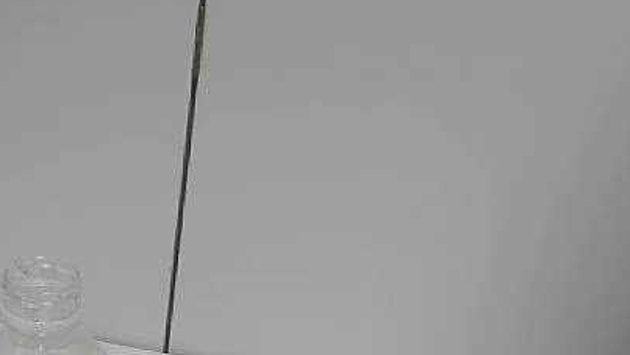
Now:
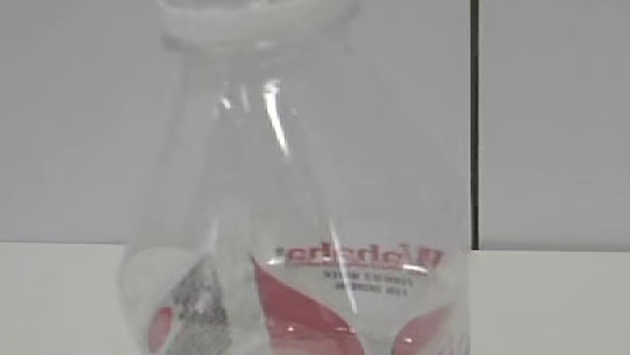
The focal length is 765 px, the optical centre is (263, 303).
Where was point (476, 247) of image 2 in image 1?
[166, 351]
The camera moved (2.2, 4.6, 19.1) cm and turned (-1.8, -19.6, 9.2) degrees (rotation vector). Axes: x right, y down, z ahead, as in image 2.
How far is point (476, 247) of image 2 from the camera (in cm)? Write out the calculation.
Match in image 1: (166, 351)
Lens distortion: small
Without the rotation = (166, 351) rotated by (1.8, 19.6, -9.2) degrees = (437, 321)
Shift in y = 321 - 247 = 74 px
Pixels from centre = 321 - 303 = 18 px
Depth = (focal length * move down - pixels from centre * move ahead) / shift = (765 * 4.6 - 18 * 19.1) / 74 = (3519 - 343.8) / 74 = 3175.2 / 74 = 42.9 cm
